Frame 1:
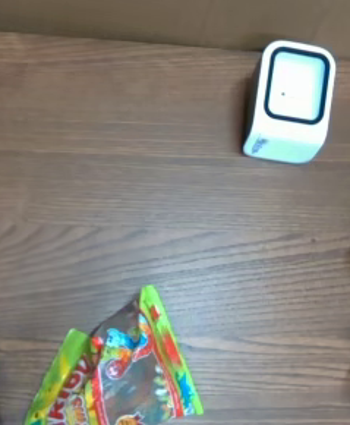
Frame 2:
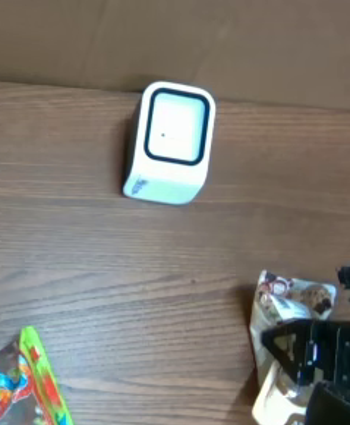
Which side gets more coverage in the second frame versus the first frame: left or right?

Right

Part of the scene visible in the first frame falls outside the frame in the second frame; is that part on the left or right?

Left

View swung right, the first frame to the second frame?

Yes

